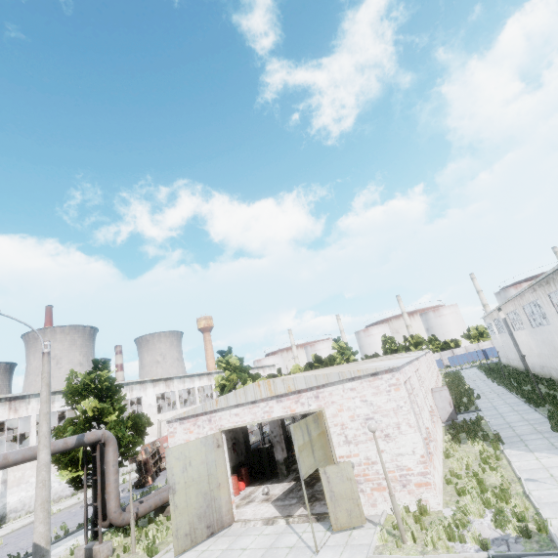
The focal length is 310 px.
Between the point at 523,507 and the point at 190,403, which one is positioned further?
the point at 190,403

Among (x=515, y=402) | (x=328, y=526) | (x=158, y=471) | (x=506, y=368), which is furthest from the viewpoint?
(x=506, y=368)

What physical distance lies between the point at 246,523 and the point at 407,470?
7.68 meters

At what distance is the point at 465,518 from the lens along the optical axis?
31.6 ft

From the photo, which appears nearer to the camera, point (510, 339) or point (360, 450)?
point (360, 450)

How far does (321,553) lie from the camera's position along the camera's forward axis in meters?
10.4

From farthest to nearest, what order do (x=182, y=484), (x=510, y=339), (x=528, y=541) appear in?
(x=510, y=339) → (x=182, y=484) → (x=528, y=541)

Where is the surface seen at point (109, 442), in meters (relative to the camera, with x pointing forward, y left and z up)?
(16.34, 8.52, -8.30)

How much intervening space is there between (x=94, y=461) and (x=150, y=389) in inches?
1084

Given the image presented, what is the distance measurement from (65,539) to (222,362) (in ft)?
51.1

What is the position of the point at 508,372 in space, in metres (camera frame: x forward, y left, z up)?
(39.84, -29.94, -12.33)

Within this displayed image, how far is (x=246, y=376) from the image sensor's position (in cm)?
3064

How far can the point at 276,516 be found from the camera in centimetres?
1405

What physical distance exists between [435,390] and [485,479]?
1435 cm

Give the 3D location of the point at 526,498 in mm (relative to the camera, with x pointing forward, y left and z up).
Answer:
(10378, -8344, -7436)

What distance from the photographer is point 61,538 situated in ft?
62.1

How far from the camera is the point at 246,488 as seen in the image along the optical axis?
1931cm

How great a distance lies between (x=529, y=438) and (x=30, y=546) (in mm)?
28399

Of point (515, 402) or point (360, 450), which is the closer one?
point (360, 450)

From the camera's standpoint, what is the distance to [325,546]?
10.8 m

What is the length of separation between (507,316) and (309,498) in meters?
32.7

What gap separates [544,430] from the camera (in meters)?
16.2

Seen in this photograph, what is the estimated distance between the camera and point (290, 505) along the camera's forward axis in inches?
583
